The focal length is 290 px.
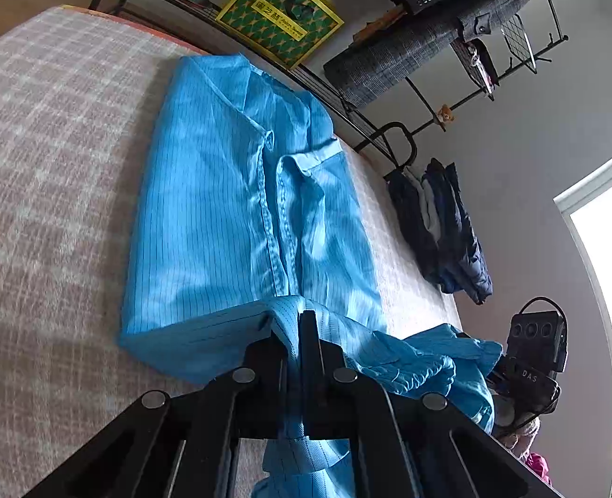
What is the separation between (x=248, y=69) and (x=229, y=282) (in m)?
0.393

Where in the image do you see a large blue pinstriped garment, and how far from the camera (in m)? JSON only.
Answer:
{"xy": [240, 210], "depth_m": 0.290}

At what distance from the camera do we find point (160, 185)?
220mm

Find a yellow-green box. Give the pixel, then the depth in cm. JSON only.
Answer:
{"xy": [282, 18], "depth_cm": 70.2}

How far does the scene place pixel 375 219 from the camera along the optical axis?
55.1 centimetres

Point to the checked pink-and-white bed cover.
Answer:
(24, 192)

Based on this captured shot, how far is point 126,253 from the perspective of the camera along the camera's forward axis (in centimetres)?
19.6

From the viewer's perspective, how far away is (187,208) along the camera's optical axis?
9.24 inches

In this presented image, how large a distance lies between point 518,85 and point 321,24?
136.2 centimetres

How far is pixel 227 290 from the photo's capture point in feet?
0.770

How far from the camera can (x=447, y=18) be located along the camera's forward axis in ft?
2.013

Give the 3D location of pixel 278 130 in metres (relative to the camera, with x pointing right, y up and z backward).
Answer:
(-0.040, 0.176, -0.409)

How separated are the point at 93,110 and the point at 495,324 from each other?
152.5 centimetres

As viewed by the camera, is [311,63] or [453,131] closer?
[311,63]

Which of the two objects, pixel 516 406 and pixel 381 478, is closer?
pixel 381 478

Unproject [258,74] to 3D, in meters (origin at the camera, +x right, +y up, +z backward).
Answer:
(-0.088, 0.338, -0.485)

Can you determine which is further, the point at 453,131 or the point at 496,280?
the point at 453,131

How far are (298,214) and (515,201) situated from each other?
54.22 inches

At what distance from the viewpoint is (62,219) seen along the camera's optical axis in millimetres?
164

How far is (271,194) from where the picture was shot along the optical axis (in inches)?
13.04

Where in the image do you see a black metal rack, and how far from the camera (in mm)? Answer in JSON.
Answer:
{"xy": [380, 142], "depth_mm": 1342}
